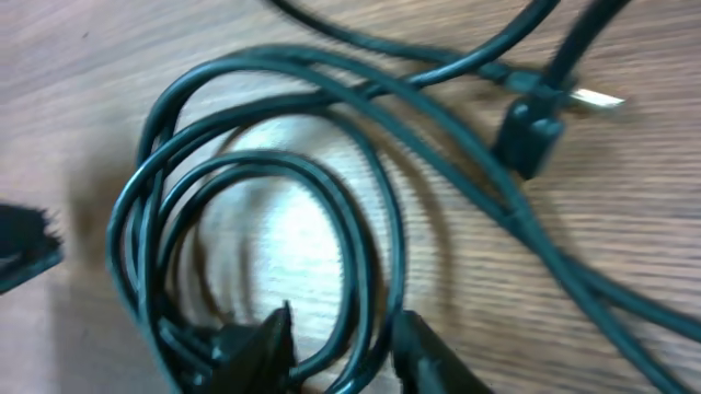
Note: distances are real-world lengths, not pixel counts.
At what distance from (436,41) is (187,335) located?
0.507 feet

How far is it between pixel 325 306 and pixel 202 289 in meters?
0.066

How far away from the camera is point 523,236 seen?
10.9cm

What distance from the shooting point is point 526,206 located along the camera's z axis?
0.104m

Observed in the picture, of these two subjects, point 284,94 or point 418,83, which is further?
point 284,94

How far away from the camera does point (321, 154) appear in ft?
0.492

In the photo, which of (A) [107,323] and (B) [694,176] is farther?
(A) [107,323]

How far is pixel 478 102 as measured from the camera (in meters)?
0.125

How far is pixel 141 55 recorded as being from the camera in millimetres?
220

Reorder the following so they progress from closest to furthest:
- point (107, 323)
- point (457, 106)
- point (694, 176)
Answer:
point (694, 176)
point (457, 106)
point (107, 323)

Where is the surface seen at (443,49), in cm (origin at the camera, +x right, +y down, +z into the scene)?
(3.6, -5.5, 13.3)

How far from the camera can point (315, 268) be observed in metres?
0.142

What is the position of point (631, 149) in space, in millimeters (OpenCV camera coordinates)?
(84, -14, 104)

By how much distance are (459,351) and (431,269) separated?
2.7cm

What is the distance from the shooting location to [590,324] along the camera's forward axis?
0.330 feet

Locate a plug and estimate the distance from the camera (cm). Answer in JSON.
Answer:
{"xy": [531, 130], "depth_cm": 9.4}

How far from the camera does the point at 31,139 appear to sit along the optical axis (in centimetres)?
26.4

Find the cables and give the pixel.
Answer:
(363,219)

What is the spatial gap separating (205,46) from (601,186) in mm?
196
